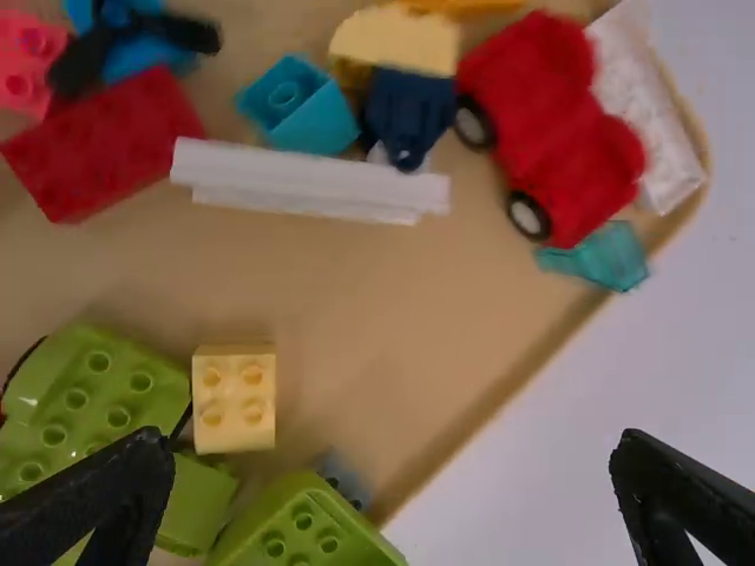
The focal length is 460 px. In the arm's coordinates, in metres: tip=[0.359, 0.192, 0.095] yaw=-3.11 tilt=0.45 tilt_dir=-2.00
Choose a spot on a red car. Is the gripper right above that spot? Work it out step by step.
Red car: pixel (572, 159)
Where the gripper would land: (333, 346)
Offset right in the image: about 0.104 m
Offset up in the image: about 0.084 m
Image right, in the arm's axes = (cos(yaw), sin(yaw)) = (cos(-3.11), sin(-3.11)) = (-1.000, -0.032)
Image up, in the arm's axes = (-sin(yaw), cos(yaw)) = (0.032, -1.000)
Move = offset right * image right + offset up * image up = 0.104 * (-1.000, -0.032) + 0.084 * (0.032, -1.000) = (-0.101, -0.087) m
Goal = tip + move = (0.359, 0.192) + (-0.101, -0.087) = (0.258, 0.105) m
Length of the move = sqrt((-0.101)^2 + (-0.087)^2) = 0.133 m
Lined up (within 0.02 m)? 0.133 >= 0.02, so no
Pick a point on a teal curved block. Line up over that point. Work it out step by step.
Teal curved block: pixel (297, 106)
Where the gripper would land: (333, 346)
Offset right in the image: about -0.015 m
Offset up in the image: about 0.099 m
Image right, in the arm's axes = (cos(yaw), sin(yaw)) = (cos(-3.11), sin(-3.11)) = (-1.000, -0.032)
Image up, in the arm's axes = (-sin(yaw), cos(yaw)) = (0.032, -1.000)
Move = offset right * image right + offset up * image up = -0.015 * (-1.000, -0.032) + 0.099 * (0.032, -1.000) = (0.018, -0.099) m
Goal = tip + move = (0.359, 0.192) + (0.018, -0.099) = (0.377, 0.093) m
Length of the move = sqrt(0.018^2 + (-0.099)^2) = 0.101 m
Already lined up (within 0.02 m)? 0.101 >= 0.02, so no
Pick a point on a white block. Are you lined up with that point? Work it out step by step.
White block: pixel (630, 89)
Where the gripper would land: (333, 346)
Offset right in the image: about 0.140 m
Offset up in the image: about 0.121 m
Image right, in the arm's axes = (cos(yaw), sin(yaw)) = (cos(-3.11), sin(-3.11)) = (-1.000, -0.032)
Image up, in the arm's axes = (-sin(yaw), cos(yaw)) = (0.032, -1.000)
Move = offset right * image right + offset up * image up = 0.140 * (-1.000, -0.032) + 0.121 * (0.032, -1.000) = (-0.136, -0.125) m
Goal = tip + move = (0.359, 0.192) + (-0.136, -0.125) = (0.223, 0.067) m
Length of the move = sqrt((-0.136)^2 + (-0.125)^2) = 0.185 m
Lined up (within 0.02 m)? 0.185 >= 0.02, so no
